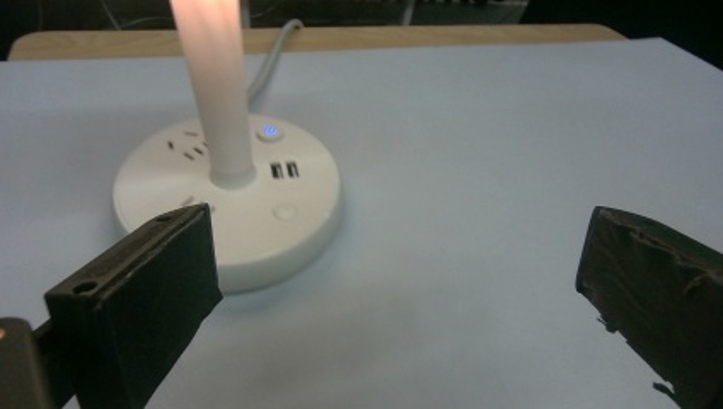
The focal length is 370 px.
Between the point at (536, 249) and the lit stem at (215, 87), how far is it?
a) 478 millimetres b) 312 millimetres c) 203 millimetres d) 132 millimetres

c) 203 millimetres

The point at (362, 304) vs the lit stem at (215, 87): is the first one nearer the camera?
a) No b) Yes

a) No

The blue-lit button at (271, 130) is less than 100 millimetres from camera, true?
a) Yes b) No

b) No

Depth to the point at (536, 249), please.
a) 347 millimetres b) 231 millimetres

b) 231 millimetres

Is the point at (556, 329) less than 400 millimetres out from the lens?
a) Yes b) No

a) Yes

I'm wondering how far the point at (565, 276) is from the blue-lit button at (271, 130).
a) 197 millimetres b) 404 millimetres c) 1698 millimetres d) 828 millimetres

a) 197 millimetres

